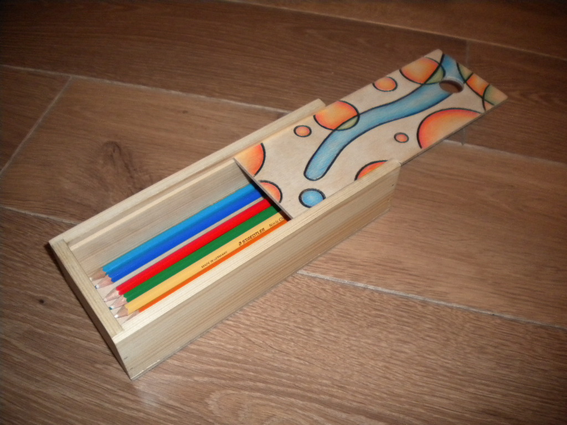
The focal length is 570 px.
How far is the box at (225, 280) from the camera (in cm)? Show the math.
Opposite edges: (110, 350), (399, 165)
True size ≈ 22.8 cm
Size in pixels = √((399 - 110)² + (350 - 165)²) = 343 px
Distance = focal length × true size / size in pixels = 570 × 22.8 / 343 = 37.9 cm
